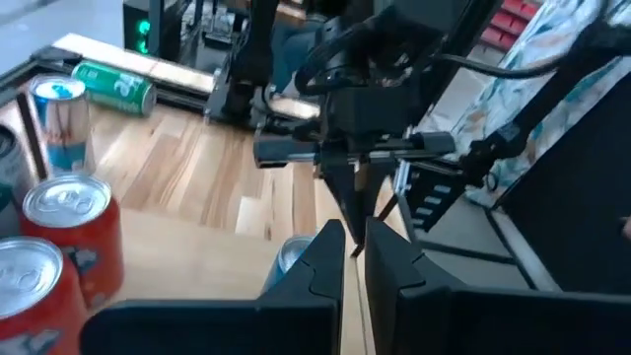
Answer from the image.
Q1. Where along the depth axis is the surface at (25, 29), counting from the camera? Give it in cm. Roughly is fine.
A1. 220 cm

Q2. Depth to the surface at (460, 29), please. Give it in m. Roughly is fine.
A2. 0.58 m

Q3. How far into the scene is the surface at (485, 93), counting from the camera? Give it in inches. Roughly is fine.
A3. 103 in

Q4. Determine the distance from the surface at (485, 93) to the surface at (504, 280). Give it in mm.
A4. 1542 mm

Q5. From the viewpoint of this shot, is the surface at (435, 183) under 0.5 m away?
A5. nope

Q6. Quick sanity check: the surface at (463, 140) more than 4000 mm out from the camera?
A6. nope

